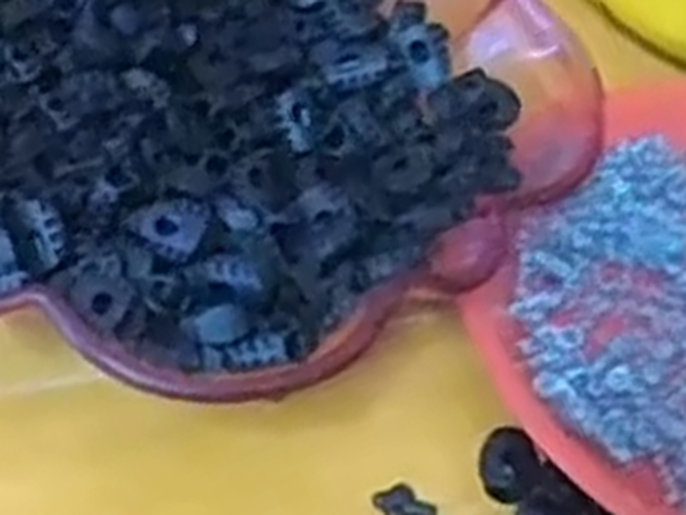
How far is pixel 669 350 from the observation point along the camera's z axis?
0.465 meters

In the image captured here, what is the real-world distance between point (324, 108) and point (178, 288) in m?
0.121

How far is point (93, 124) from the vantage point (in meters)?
0.444

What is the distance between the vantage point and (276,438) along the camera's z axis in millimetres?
434

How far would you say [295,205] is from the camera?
441 millimetres

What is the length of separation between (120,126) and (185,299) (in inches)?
3.16

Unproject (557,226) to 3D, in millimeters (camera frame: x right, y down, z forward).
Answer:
(69, -10, 477)

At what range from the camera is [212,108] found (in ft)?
1.567

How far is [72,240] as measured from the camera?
41.0 centimetres

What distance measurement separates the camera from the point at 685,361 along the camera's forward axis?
18.22 inches

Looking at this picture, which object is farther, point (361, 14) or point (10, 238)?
point (361, 14)

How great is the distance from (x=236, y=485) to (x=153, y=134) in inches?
4.45

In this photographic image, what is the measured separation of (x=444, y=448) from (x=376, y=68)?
13.4cm

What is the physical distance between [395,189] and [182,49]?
0.293 ft

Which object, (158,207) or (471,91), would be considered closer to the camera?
(158,207)

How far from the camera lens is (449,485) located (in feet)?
1.406

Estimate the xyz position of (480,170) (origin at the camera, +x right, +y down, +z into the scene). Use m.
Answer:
(0.043, -0.027, 0.463)

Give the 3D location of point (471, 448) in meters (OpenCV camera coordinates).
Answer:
(0.038, 0.057, 0.435)

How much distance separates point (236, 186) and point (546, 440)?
0.124m

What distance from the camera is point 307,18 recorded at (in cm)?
50.5

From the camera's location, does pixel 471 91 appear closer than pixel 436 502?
No
